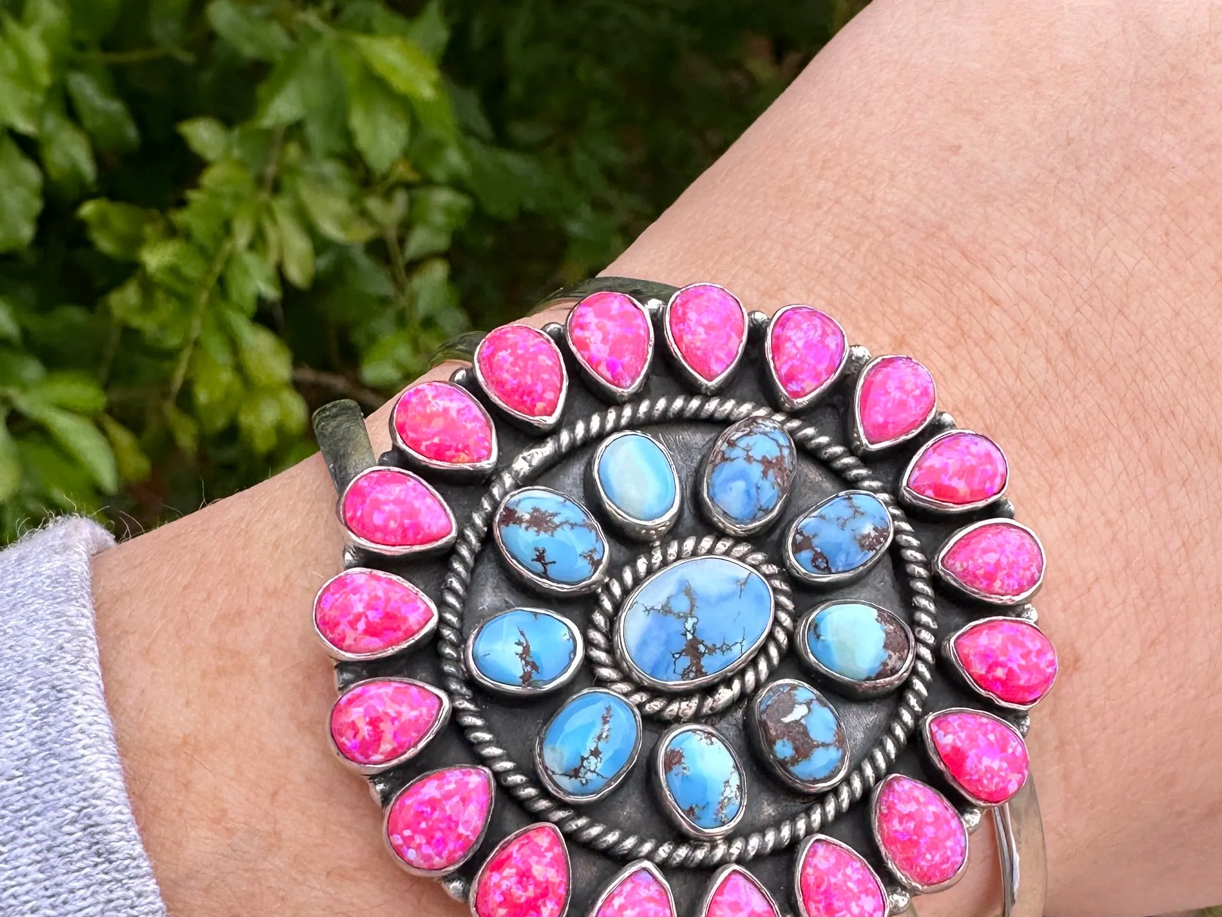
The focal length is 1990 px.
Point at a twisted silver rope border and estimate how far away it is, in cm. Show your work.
Pixel: (696, 844)
Endpoints: (450, 566), (922, 713)
Apparent span = √((922 − 450)² + (713 − 566)²) = 494 px
Physical span ≈ 4.2 cm
Depth = focal length × physical span / apparent span = 1990 × 4.2 / 494 = 16.9 cm
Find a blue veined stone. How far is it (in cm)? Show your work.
Pixel: (694, 621)
Endpoints: (620, 656), (767, 586)
Apparent span = √((767 − 620)² + (656 − 586)²) = 163 px
Physical span ≈ 1.4 cm
Depth = focal length × physical span / apparent span = 1990 × 1.4 / 163 = 17.1 cm
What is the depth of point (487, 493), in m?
0.170
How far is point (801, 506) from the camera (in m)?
0.177
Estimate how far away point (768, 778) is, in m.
0.172
